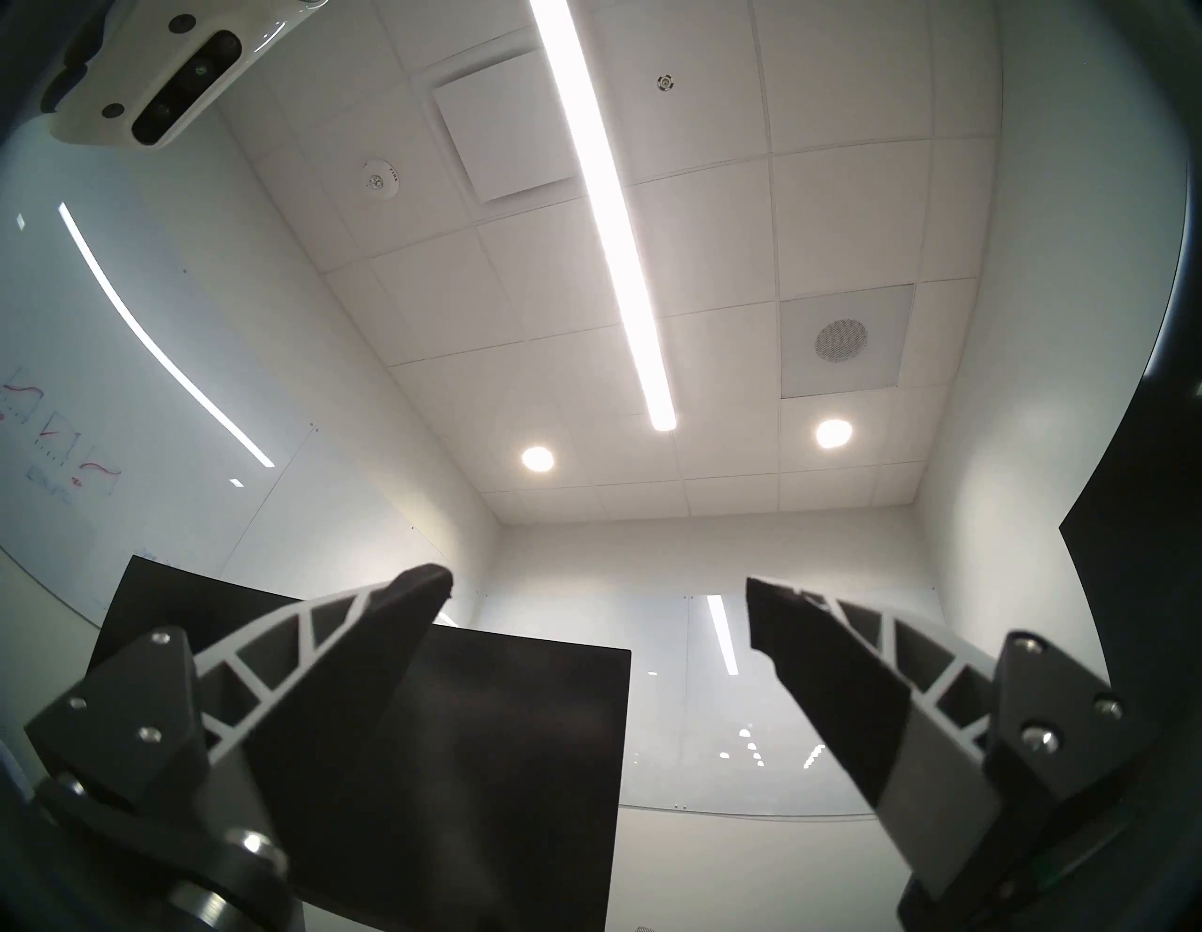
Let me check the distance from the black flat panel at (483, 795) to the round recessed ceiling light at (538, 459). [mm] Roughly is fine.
2706
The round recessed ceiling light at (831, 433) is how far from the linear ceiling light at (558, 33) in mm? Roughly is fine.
2291
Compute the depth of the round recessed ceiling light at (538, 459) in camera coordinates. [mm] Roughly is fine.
3123
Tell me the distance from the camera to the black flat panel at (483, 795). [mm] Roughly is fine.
452
